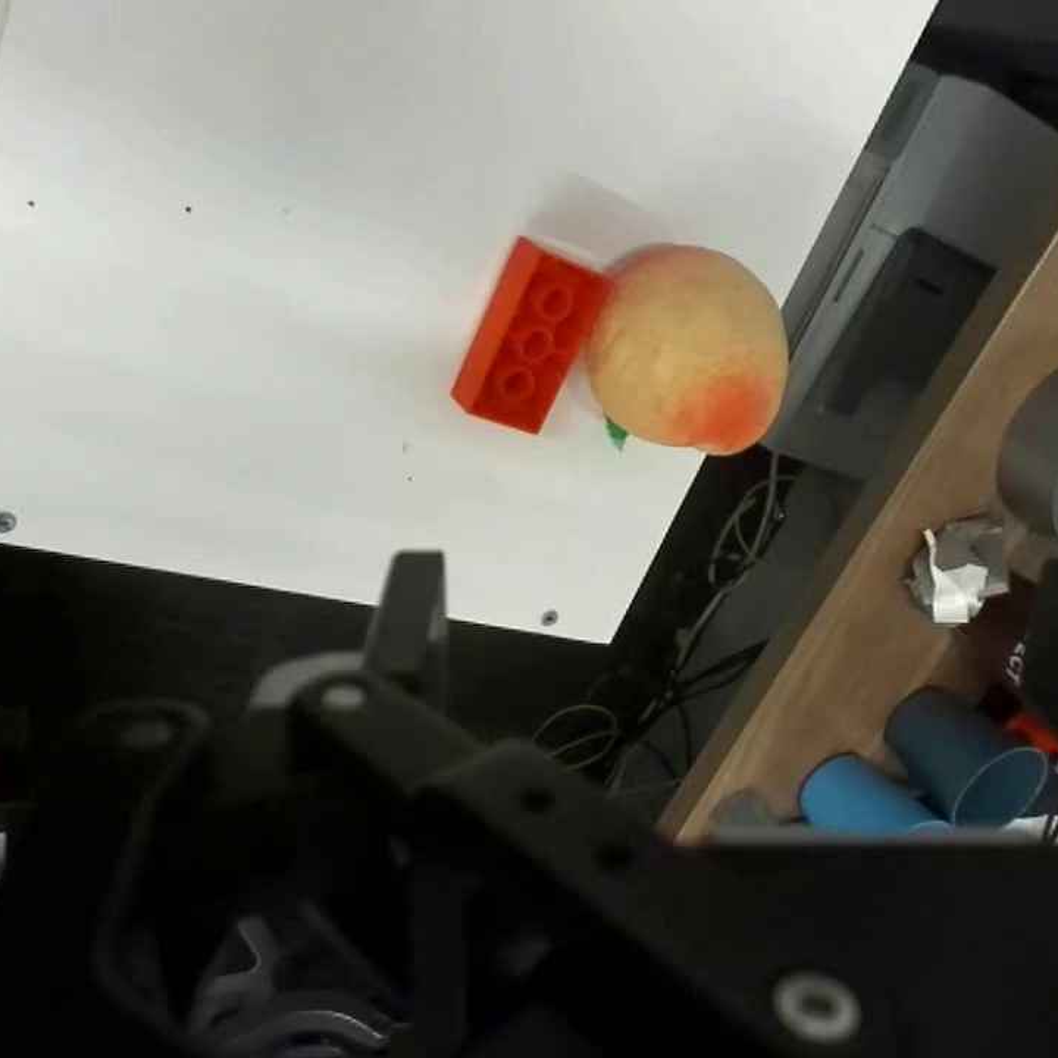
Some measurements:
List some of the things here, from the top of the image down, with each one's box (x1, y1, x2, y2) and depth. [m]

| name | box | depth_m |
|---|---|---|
| red toy brick | [453, 237, 608, 433] | 0.389 |
| peach | [582, 245, 789, 454] | 0.365 |
| crumpled paper ball | [907, 517, 1008, 627] | 0.667 |
| blue cup | [885, 688, 1049, 826] | 0.712 |
| blue cup | [799, 754, 948, 835] | 0.752 |

